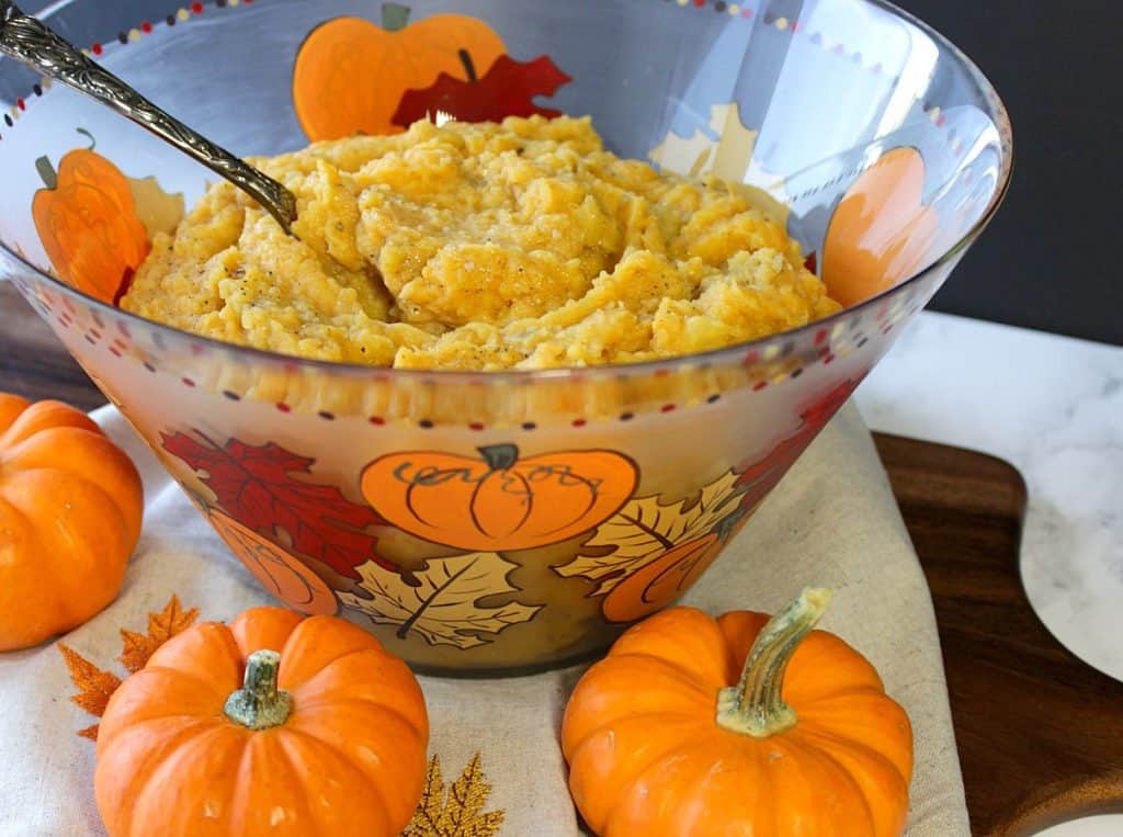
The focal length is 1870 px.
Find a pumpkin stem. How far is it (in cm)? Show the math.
Position in the image: (769, 669)
Opposite edges: (739, 732), (812, 588)
Apparent size = √((812 − 739)² + (732 − 588)²) = 161 px
Real size ≈ 3.5 cm
Depth = focal length × real size / apparent size = 1870 × 3.5 / 161 = 40.7 cm
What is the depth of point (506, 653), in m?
0.457
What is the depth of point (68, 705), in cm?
44.4
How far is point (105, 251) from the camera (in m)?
0.474
